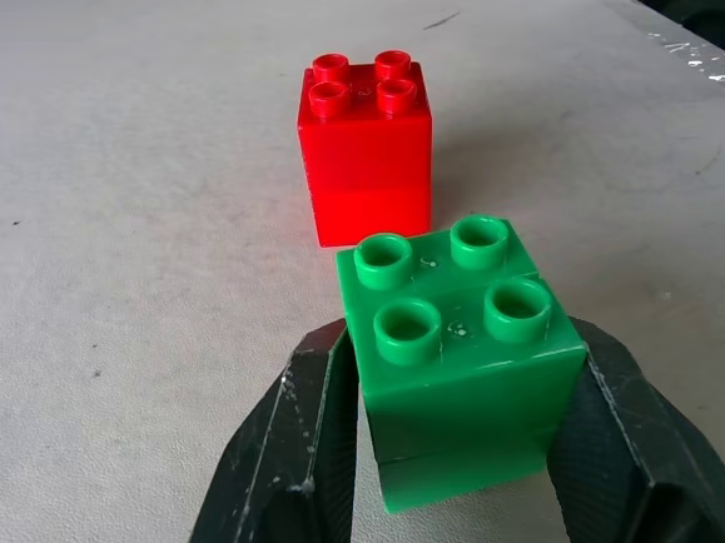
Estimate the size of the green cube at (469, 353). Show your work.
Actual size ~ 4.6 cm
Edge pixels: (444, 232), (497, 482)
Size in the image = sqrt((497 - 444)**2 + (482 - 232)**2) = 256 px
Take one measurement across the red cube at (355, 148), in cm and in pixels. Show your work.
Actual size ~ 3.2 cm
Edge pixels: (302, 151), (430, 144)
Size in the image = sqrt((430 - 302)**2 + (151 - 144)**2) = 128 px
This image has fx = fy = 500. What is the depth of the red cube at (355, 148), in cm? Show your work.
Distance = focal length * actual size / size in the image = 500 * 3.2 / 128 = 12.5 cm
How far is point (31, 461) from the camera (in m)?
0.104
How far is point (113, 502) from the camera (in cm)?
9.8
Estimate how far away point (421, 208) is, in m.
0.137
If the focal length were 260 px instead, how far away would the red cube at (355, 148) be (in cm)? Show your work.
Distance = focal length * actual size / size in the image = 260 * 3.2 / 128 = 6.5 cm
